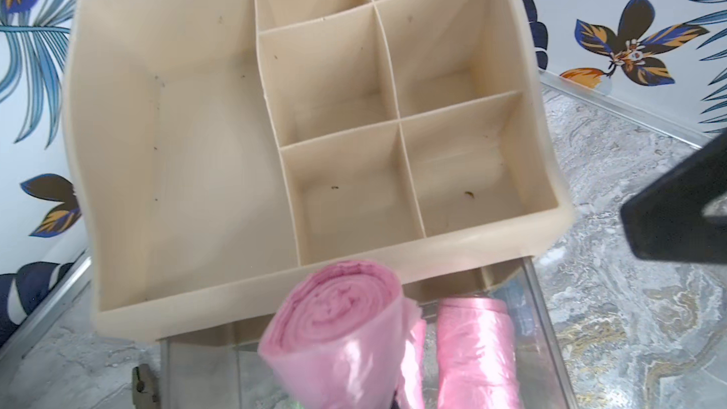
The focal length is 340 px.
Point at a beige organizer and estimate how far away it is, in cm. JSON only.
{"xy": [179, 153], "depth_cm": 19.3}
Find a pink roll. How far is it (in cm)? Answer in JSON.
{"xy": [336, 330], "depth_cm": 8.1}
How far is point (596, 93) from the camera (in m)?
0.491
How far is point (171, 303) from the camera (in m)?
0.138
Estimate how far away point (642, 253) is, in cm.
8.3
